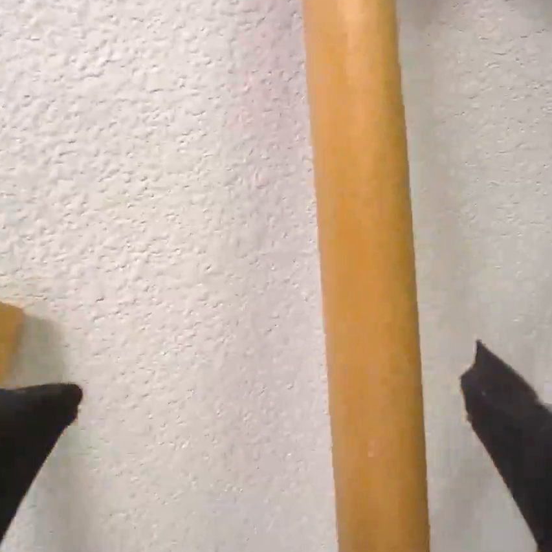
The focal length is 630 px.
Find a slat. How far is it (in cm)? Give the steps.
Pixel: (353, 135)
Endpoints: (317, 241), (412, 234)
Span in the image = √((412 − 317)² + (241 − 234)²) = 95 px
Actual span ≈ 2.9 cm
Depth = focal length × actual span / span in the image = 630 × 2.9 / 95 = 19.2 cm
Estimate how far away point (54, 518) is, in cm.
30.5
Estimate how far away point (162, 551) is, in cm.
32.4
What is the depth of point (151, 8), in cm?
25.2
